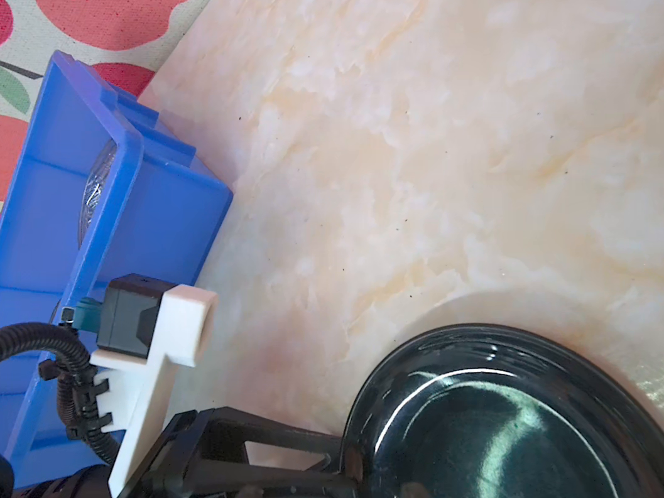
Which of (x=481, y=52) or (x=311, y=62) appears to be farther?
(x=311, y=62)

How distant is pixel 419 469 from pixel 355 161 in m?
0.171

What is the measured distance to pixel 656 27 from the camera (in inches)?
7.06

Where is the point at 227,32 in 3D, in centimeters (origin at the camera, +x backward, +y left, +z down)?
(-40.3, 9.8, -18.9)

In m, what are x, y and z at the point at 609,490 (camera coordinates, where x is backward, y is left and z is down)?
(-0.151, -0.101, 0.083)

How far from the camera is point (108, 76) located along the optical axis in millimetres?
534

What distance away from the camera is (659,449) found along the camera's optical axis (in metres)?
0.140

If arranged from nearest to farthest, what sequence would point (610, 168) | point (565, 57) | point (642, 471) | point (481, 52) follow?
point (642, 471)
point (610, 168)
point (565, 57)
point (481, 52)

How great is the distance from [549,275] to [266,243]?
7.62 inches

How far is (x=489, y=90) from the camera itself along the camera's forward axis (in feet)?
0.728

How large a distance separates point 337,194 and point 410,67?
8.3 centimetres

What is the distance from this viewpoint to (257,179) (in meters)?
0.335

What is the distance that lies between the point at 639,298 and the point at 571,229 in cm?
3.6

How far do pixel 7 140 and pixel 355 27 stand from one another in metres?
0.545

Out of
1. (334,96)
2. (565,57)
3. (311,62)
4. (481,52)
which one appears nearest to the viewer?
(565,57)

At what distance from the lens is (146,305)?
18.2 cm

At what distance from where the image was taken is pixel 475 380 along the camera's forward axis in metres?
0.186

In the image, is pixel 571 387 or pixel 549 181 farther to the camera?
pixel 549 181

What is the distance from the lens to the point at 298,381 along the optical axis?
10.65 inches

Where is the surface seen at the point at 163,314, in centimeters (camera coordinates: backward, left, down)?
(-18.1, 7.3, 2.7)

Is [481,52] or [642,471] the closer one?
[642,471]

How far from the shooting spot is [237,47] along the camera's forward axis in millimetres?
386

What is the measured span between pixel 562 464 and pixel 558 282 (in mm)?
69
